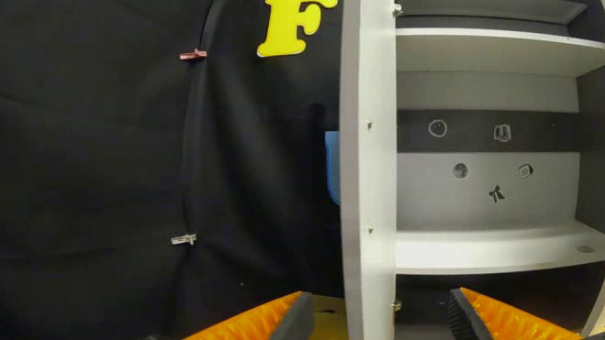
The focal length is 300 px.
Q1. Would you say point (164, 242) sits under 130 centimetres away from the camera?
A1. Yes

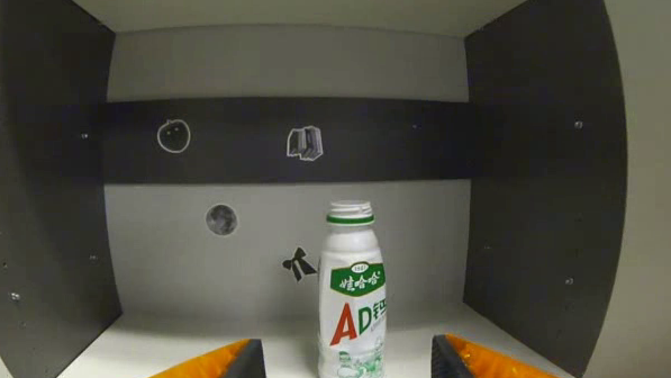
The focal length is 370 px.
Q2. Would you say point (500, 117) sits under 50 centimetres away from the camera?
A2. Yes

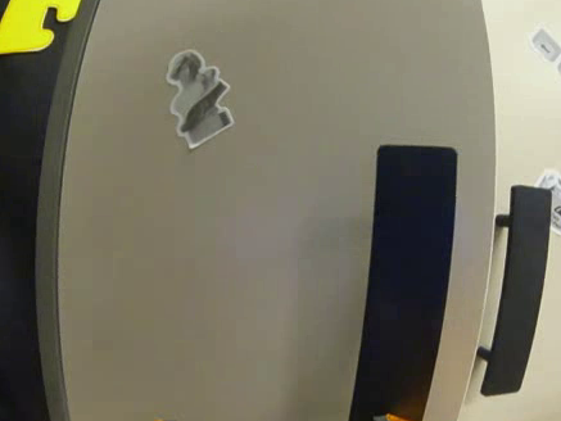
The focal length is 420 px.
Q3. Would you say point (95, 125) sits under 10 centimetres away from the camera?
A3. No

